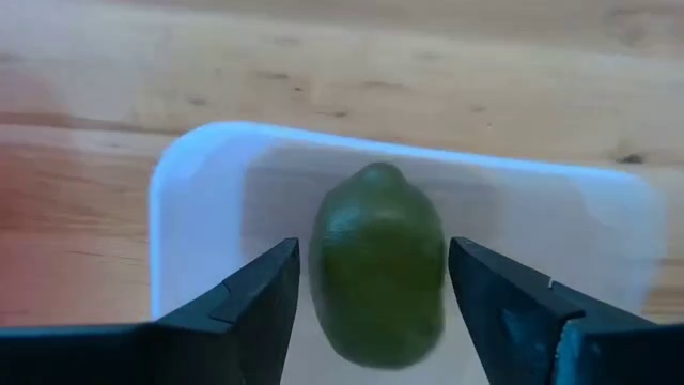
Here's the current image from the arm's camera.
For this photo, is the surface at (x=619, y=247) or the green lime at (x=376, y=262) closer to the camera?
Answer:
the green lime at (x=376, y=262)
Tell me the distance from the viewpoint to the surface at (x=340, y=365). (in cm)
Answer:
16.7 centimeters
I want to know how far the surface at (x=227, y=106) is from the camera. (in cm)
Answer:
13.7 centimeters
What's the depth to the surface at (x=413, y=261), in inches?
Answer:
4.1 inches
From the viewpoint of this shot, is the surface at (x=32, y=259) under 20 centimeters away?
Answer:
yes
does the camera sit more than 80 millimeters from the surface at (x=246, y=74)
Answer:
yes
